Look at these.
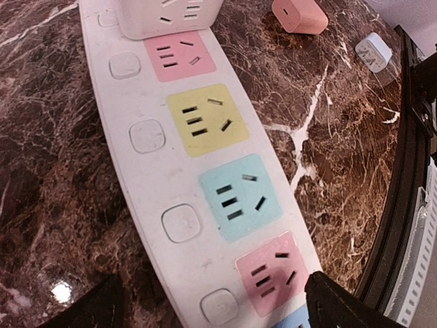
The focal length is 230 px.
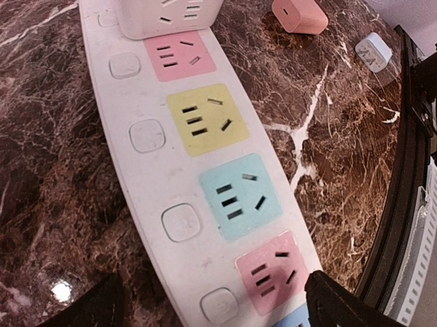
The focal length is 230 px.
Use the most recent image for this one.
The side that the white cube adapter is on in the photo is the left.
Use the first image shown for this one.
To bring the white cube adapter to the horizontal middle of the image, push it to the right.
